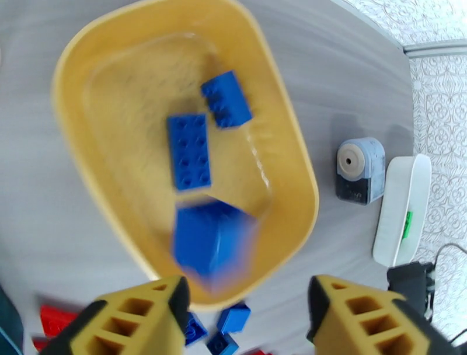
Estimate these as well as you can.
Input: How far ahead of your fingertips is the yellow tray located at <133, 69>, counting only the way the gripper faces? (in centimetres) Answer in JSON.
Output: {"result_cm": 14.8}
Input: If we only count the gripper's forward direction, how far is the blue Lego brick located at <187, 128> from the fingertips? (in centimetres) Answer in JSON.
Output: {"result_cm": 13.4}
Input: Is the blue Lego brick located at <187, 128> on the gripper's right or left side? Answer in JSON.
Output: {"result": "left"}
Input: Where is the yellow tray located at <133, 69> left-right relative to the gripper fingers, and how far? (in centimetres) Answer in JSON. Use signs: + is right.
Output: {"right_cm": -9.6}
